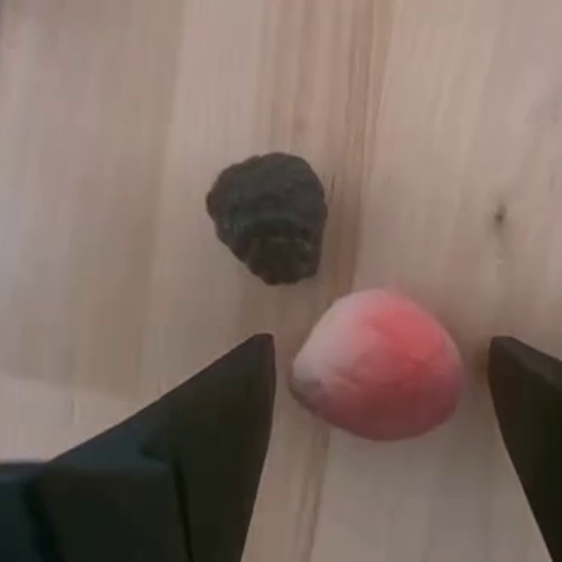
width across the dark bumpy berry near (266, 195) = 21mm
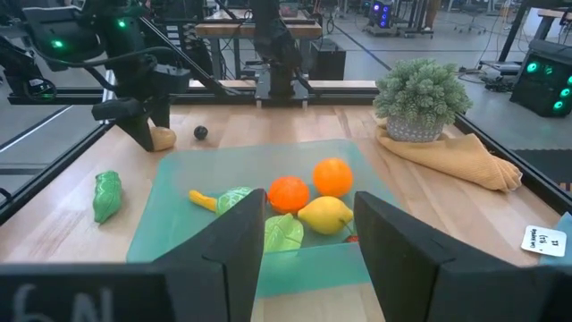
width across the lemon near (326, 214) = 45mm
